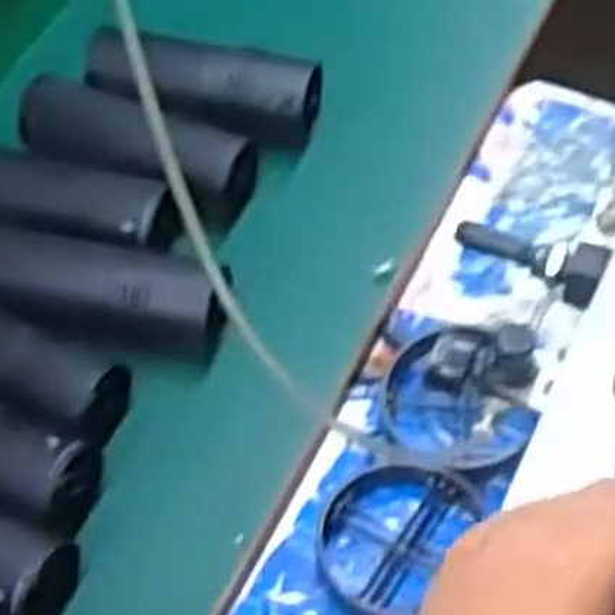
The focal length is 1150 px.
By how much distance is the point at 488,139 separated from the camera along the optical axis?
2.783ft

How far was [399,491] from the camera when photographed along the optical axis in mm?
686

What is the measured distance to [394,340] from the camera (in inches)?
29.50

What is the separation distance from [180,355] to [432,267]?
187 millimetres

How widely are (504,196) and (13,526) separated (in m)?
0.409

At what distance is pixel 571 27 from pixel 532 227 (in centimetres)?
72.3

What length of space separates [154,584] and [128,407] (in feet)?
0.388

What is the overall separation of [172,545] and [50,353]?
0.441 ft

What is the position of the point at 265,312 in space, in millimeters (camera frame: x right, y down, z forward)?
(-27, 4, 732)

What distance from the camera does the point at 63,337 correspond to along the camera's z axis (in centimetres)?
68.6

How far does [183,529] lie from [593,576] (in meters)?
0.289

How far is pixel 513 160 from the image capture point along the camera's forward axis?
83.6 centimetres

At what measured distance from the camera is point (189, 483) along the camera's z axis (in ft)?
2.195

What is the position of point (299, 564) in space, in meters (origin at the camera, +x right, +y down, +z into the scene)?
(-0.005, 0.149, 0.656)

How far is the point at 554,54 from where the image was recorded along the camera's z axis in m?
1.458

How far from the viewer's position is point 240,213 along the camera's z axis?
0.783 metres

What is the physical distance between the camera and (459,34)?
0.908m

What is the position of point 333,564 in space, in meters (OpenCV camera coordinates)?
(0.015, 0.149, 0.658)
